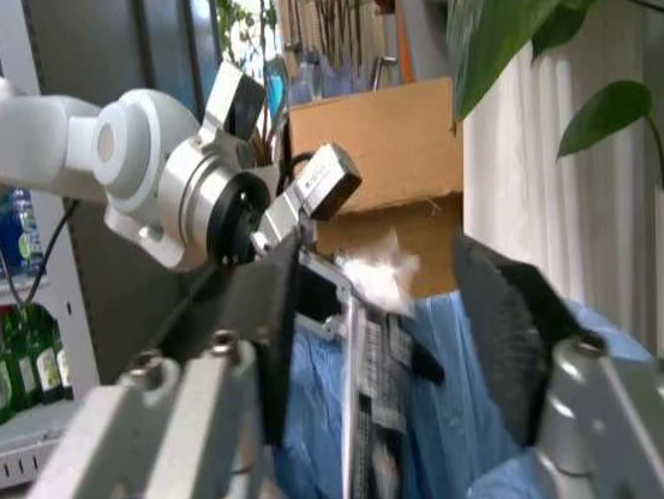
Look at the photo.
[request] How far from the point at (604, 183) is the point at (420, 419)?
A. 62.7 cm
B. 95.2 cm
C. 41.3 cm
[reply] C
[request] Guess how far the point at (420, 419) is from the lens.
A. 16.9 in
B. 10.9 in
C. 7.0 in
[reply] B
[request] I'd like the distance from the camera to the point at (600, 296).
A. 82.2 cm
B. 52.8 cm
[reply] B
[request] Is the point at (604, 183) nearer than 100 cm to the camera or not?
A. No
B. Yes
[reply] B
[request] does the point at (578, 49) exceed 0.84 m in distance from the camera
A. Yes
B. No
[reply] B
